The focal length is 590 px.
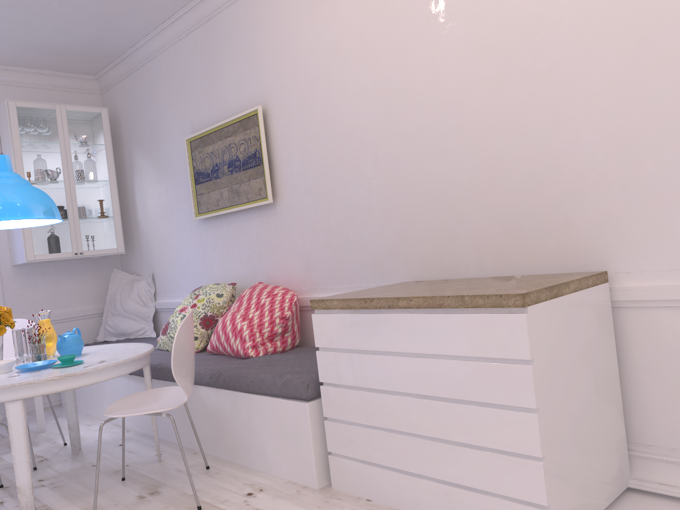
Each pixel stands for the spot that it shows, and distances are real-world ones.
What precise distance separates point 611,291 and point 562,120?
72 cm

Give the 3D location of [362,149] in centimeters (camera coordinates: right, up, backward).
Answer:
(13, 58, -324)

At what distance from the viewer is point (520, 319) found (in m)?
1.87

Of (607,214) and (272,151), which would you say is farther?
(272,151)

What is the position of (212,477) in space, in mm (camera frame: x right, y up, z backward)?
(-630, -1101, -2918)

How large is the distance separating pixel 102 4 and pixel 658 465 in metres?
4.25

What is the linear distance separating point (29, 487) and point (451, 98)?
8.58ft

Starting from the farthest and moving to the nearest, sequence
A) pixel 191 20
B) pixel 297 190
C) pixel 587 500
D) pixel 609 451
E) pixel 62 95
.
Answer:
pixel 62 95
pixel 191 20
pixel 297 190
pixel 609 451
pixel 587 500

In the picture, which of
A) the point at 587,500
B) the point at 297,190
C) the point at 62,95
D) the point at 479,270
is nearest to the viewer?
the point at 587,500

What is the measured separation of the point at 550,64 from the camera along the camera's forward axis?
7.99 feet

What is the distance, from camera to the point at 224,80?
413cm

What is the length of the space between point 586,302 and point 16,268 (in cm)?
463

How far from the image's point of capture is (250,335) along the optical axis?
3.37 m

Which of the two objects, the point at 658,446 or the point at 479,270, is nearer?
the point at 658,446

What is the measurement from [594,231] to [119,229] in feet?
13.6

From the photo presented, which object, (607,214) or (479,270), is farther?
(479,270)

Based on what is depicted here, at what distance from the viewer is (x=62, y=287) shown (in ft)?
17.2

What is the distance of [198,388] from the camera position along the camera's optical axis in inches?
130

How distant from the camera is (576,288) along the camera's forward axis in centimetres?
211

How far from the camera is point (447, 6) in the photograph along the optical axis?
2770 mm

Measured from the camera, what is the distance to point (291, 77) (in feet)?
11.9

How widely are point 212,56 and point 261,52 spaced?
0.60m

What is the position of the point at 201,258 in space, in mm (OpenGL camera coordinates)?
(-1075, -28, -4574)
